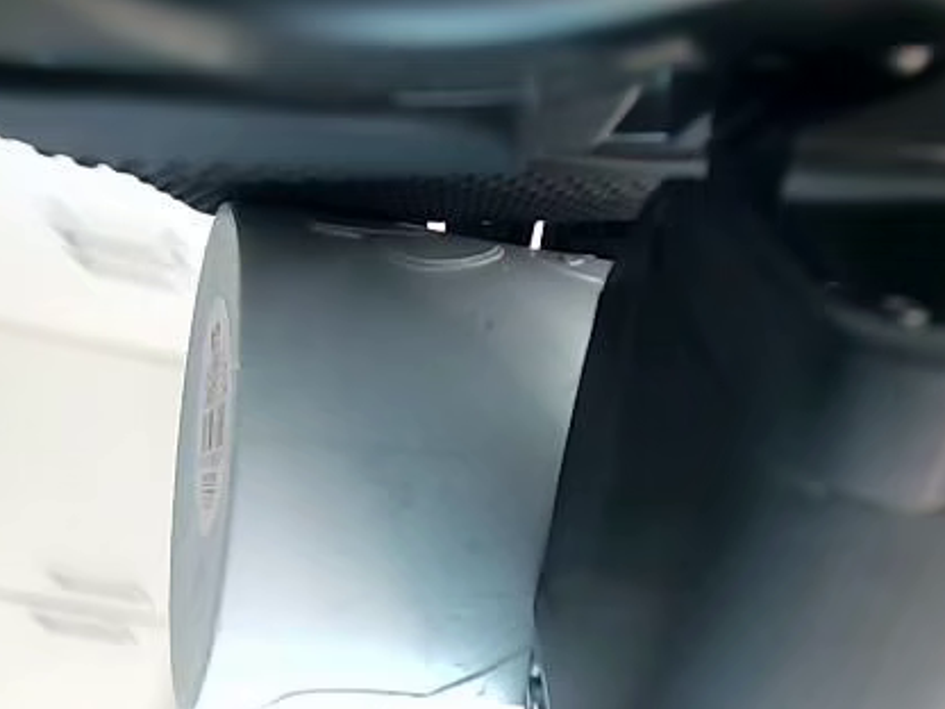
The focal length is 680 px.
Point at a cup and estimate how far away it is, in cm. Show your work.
Location: (369, 487)
Edges: (336, 692), (410, 234)
Apparent size = √((410 − 336)² + (692 − 234)²) = 464 px
Real size ≈ 5.5 cm
Depth = focal length × real size / apparent size = 680 × 5.5 / 464 = 8.1 cm
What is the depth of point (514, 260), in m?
0.09
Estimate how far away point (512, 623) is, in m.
0.08
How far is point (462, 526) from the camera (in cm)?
7.5
